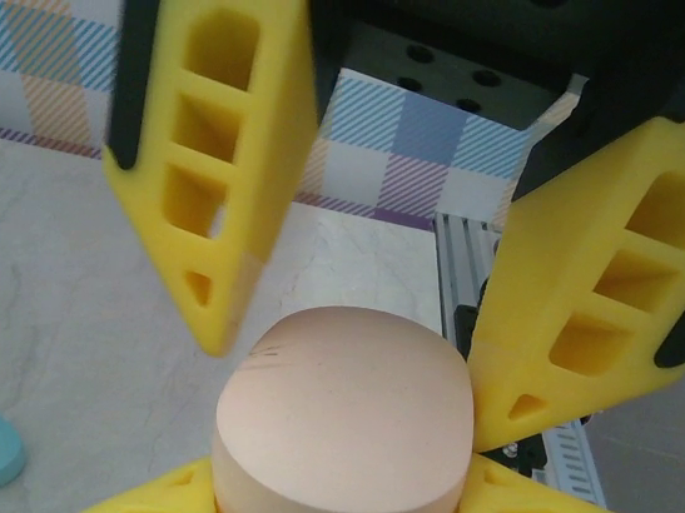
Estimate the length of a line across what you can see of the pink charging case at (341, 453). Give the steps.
Actual size ≈ 3.6 cm
Edges: (213, 447), (470, 461)
Size in the image = sqrt((470 - 213)^2 + (461 - 447)^2) = 257 px
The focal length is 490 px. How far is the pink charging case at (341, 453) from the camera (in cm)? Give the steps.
Depth = focal length * actual size / size in the image = 490 * 3.6 / 257 = 6.9 cm
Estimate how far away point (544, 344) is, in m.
0.079
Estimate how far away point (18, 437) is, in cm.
34.8
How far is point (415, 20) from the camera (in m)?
0.103
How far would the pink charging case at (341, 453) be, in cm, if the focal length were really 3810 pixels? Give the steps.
Depth = focal length * actual size / size in the image = 3810 * 3.6 / 257 = 53.4 cm
